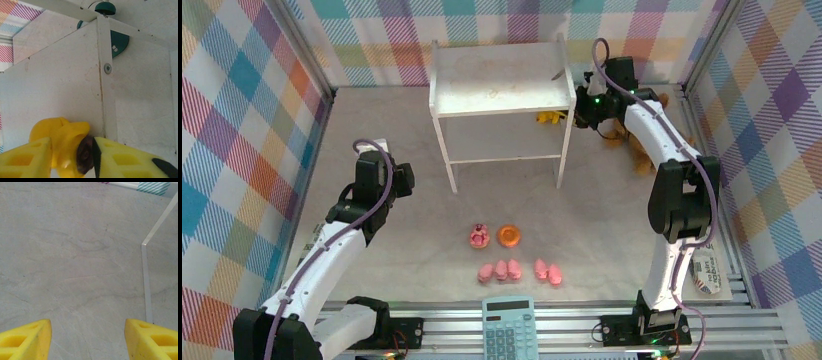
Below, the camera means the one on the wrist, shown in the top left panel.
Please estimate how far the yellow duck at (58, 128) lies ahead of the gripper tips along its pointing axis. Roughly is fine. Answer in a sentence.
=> The forward offset of the yellow duck at (58, 128) from the gripper's fingertips along the gripper's axis is 16 millimeters.
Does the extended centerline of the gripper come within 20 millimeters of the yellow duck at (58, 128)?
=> Yes.
